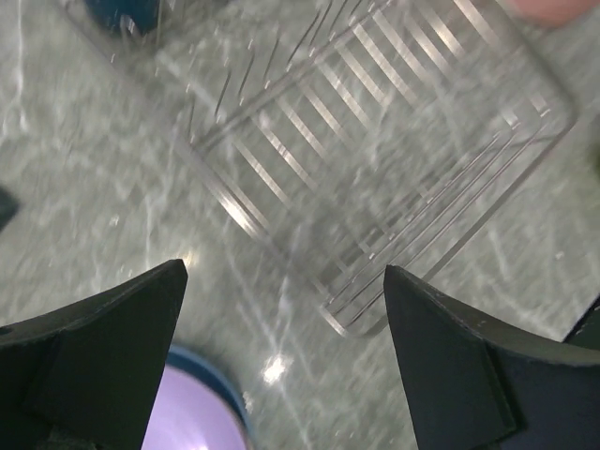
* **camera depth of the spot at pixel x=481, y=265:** 420 mm.
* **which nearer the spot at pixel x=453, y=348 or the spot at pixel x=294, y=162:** The spot at pixel x=453, y=348.
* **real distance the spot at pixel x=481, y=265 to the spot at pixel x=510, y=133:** 170 mm.
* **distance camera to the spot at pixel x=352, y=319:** 381 mm.
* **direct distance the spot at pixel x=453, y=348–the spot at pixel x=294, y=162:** 319 mm.
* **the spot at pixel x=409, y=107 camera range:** 420 mm.
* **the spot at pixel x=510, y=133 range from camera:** 447 mm.
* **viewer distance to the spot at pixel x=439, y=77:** 433 mm.
